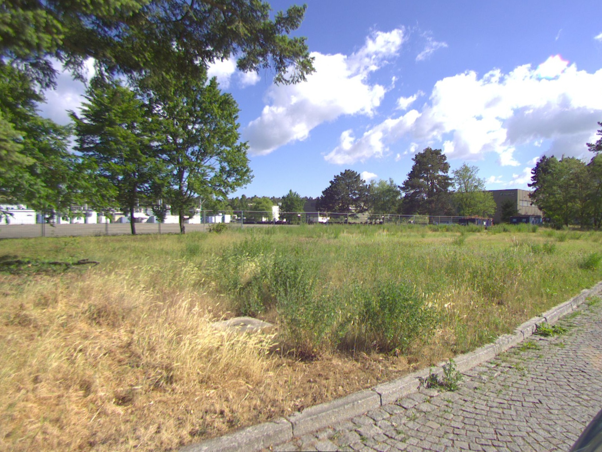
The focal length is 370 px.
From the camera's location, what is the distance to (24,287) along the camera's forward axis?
555cm

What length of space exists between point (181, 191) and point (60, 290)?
1873 centimetres

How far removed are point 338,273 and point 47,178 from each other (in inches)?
262

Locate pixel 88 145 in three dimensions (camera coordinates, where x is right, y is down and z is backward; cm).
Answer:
(-1355, -493, -2446)

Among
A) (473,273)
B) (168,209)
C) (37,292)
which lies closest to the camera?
(37,292)

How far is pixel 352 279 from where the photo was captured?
24.2ft

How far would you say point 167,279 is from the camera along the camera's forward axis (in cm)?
719

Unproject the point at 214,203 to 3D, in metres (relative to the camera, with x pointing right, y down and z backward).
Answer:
(-6.30, -1.55, -27.50)

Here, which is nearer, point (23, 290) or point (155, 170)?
point (23, 290)

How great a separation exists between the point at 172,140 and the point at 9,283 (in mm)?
20971

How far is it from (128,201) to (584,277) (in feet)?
75.2

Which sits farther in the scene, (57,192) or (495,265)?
(57,192)

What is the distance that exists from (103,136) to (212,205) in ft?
26.7

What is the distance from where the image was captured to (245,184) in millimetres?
27771

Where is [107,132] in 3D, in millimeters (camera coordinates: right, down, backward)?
(-10613, -4977, -20974)

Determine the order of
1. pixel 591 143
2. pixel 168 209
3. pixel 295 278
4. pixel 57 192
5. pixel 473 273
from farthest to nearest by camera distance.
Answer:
pixel 591 143
pixel 168 209
pixel 57 192
pixel 473 273
pixel 295 278

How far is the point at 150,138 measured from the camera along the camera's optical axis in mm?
22258

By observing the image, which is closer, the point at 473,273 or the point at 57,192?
the point at 473,273

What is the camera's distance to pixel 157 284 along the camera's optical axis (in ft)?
22.9

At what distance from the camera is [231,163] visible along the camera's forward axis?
2770 cm

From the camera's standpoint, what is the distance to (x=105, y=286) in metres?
5.87

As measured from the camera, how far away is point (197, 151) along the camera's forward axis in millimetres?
26738

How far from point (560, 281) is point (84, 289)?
9.16m
